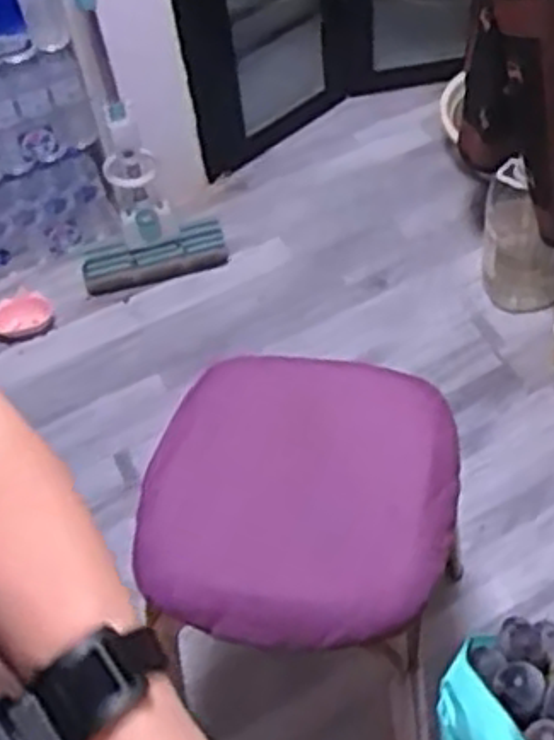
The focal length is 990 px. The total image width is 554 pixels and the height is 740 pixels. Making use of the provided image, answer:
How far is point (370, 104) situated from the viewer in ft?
6.930

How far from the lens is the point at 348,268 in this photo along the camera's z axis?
1.866 m

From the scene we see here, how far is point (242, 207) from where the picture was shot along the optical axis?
199.7cm

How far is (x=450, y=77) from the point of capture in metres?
2.112

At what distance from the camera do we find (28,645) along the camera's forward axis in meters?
0.446

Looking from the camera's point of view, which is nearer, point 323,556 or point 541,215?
point 323,556

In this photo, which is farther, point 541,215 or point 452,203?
point 452,203

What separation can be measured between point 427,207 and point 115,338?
650 millimetres

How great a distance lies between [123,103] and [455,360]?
72.3 centimetres

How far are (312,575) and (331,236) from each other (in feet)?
3.421

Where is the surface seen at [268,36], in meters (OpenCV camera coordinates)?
(-0.019, -0.660, 1.911)

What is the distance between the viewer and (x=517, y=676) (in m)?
0.532

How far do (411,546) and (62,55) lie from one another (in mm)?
1086

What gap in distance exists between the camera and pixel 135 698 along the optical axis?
43.7 centimetres

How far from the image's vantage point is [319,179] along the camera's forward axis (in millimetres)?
2039

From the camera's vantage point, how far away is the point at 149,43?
5.426 feet

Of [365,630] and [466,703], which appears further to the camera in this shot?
[365,630]

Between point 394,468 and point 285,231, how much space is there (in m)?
0.989

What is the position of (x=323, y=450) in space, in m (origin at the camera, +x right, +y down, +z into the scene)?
(0.052, 0.084, 1.084)

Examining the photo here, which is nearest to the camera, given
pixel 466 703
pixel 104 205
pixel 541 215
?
pixel 466 703

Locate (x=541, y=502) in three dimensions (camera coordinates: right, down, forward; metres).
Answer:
(0.425, 0.210, 1.582)

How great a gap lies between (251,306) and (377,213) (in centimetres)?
33.1

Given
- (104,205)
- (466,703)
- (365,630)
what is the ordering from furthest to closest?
1. (104,205)
2. (365,630)
3. (466,703)
